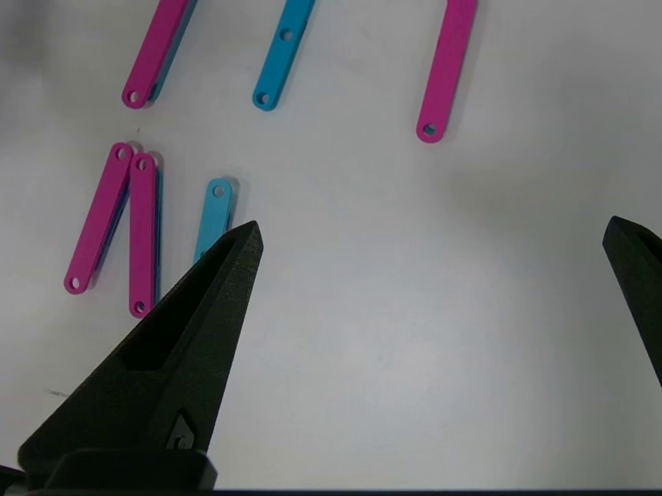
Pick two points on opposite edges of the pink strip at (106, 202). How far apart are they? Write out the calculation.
True size ≈ 13.1 cm
Endpoints: (74, 293), (127, 144)
Apparent size = sqrt((127 - 74)^2 + (293 - 144)^2) = 158 px
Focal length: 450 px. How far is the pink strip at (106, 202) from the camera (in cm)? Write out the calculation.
Distance from the camera = focal length * true size / apparent size = 450 * 13.1 / 158 = 37.3 cm
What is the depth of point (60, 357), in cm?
37.7
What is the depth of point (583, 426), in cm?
30.5
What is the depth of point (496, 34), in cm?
31.5
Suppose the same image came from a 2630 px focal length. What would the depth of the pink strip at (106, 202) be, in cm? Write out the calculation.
Distance from the camera = focal length * true size / apparent size = 2630 * 13.1 / 158 = 218.1 cm
